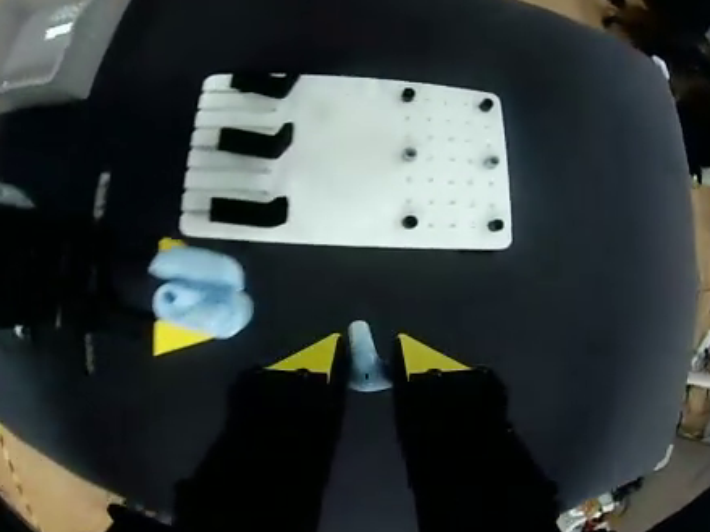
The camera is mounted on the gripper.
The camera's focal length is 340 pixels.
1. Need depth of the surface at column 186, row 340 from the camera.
0.171 m
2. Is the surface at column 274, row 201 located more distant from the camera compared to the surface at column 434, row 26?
no
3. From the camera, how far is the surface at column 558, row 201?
0.303 m
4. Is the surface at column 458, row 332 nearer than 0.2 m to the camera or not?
no
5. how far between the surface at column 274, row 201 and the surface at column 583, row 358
0.344 m
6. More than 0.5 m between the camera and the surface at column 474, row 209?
no
